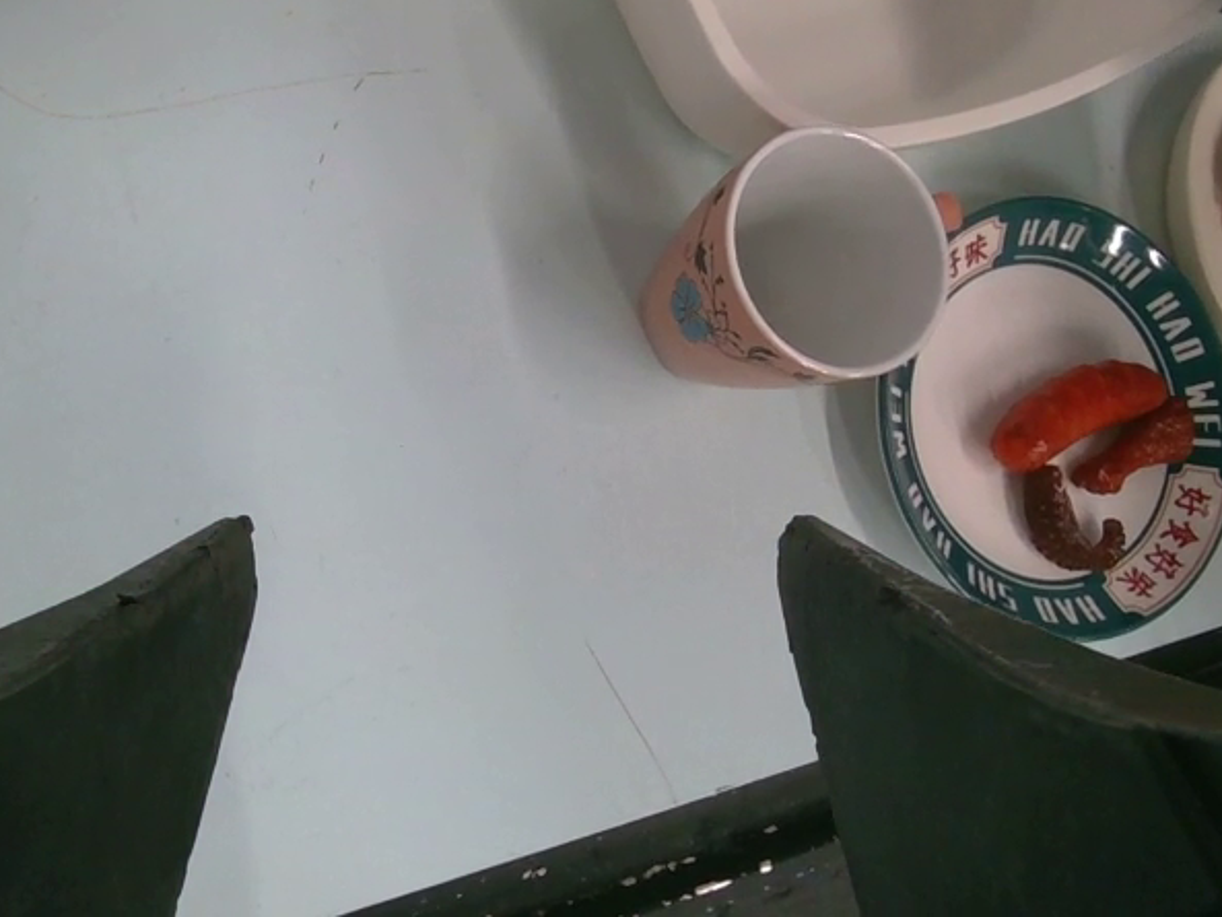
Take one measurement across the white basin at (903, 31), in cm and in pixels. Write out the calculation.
Real span ≈ 22.4 cm
Edge pixels: (637, 41), (1183, 41)
Span in pixels = 1183 - 637 = 546 px
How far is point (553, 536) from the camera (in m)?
0.355
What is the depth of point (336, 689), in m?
0.328
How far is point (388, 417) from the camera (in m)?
0.342
